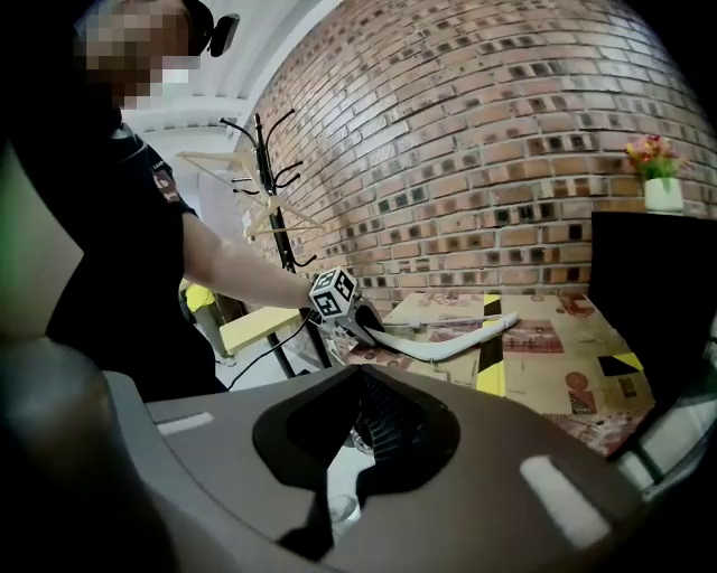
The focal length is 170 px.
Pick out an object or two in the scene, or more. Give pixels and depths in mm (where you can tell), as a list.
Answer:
- hanger (448, 345)
- flower pot (660, 185)
- black coat rack (263, 147): 517 mm

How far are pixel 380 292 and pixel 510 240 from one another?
537 millimetres

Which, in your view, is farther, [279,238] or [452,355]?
[279,238]

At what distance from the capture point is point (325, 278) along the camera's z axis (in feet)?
1.208

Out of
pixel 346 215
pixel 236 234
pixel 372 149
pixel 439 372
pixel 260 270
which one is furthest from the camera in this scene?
pixel 236 234

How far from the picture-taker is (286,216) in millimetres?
1032

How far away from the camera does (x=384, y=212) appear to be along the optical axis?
613mm

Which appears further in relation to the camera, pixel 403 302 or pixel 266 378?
pixel 266 378

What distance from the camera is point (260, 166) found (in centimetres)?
52.8

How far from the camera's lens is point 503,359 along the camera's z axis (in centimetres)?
24.3

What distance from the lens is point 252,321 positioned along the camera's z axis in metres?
1.084

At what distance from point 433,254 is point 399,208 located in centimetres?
20.4

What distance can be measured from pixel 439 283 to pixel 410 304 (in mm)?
135

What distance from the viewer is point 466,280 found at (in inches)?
20.10

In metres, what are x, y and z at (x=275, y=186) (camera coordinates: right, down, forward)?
(-0.336, -0.382, 0.572)

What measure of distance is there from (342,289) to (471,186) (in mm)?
473

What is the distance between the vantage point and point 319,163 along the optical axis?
71.5 centimetres

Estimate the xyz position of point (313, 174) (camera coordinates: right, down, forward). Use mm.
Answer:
(-242, -560, 762)
